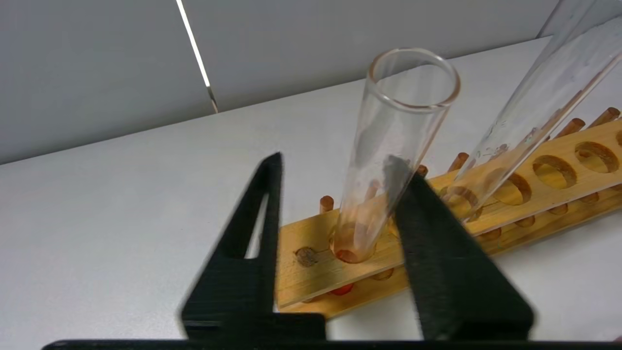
Which is the far one, the point at (x=207, y=175) or the point at (x=477, y=316)?
The point at (x=207, y=175).

Roughly how much farther back than the point at (x=182, y=21) is the point at (x=351, y=102), in mm?
75 mm.

If I'm looking through this camera, how far away is the point at (x=375, y=297), in mm?
208 mm.

What's farther from the viewpoint: the point at (x=359, y=232) or the point at (x=110, y=230)?
The point at (x=110, y=230).

In the actual world, the point at (x=110, y=230) is how far from the point at (x=359, y=232), in mm?
228 mm.

